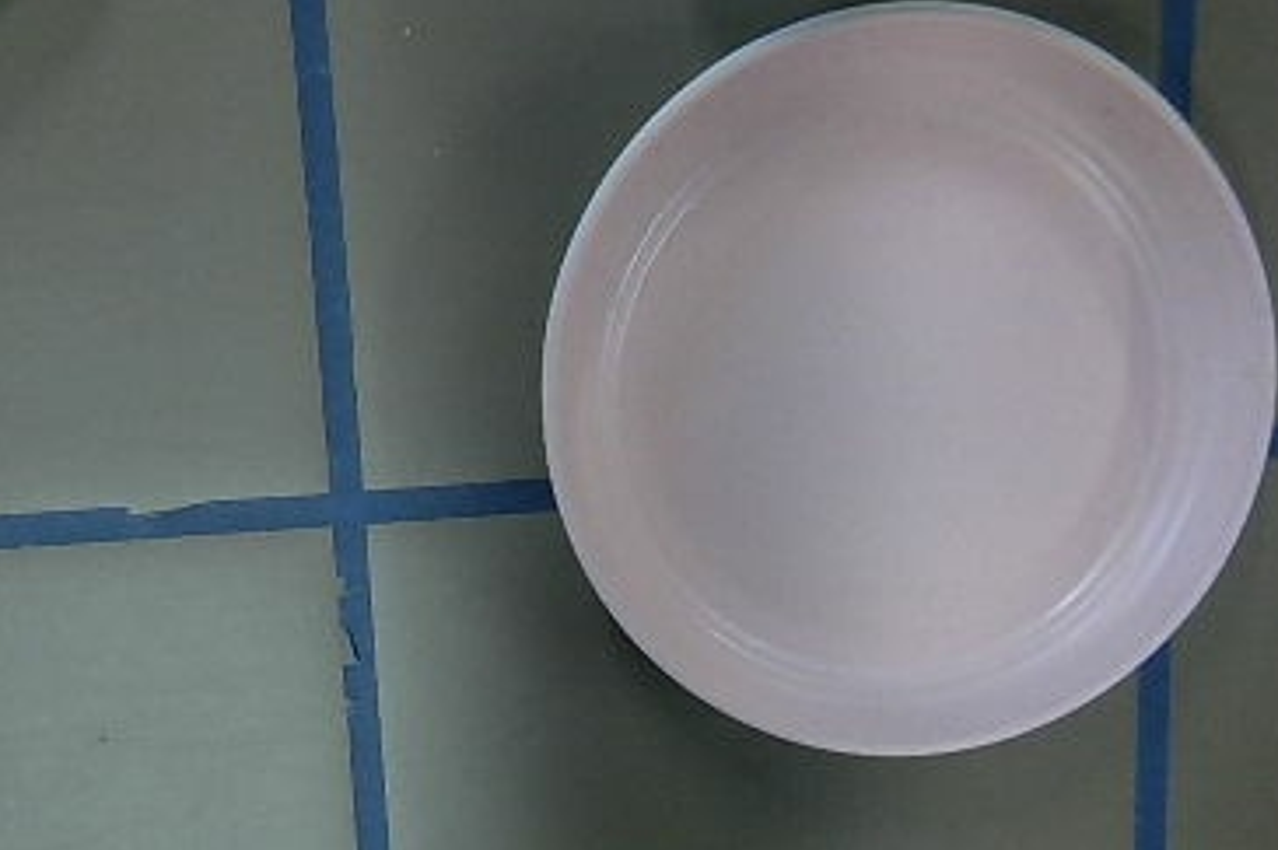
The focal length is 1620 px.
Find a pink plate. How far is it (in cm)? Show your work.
Pixel: (915, 330)
Edges: (908, 5), (908, 750)
Apparent size = 750 - 5 = 745 px
Actual size ≈ 20.4 cm
Depth = focal length × actual size / apparent size = 1620 × 20.4 / 745 = 44.4 cm
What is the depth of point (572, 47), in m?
0.45
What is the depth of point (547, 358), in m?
0.45
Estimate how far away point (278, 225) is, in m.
0.46
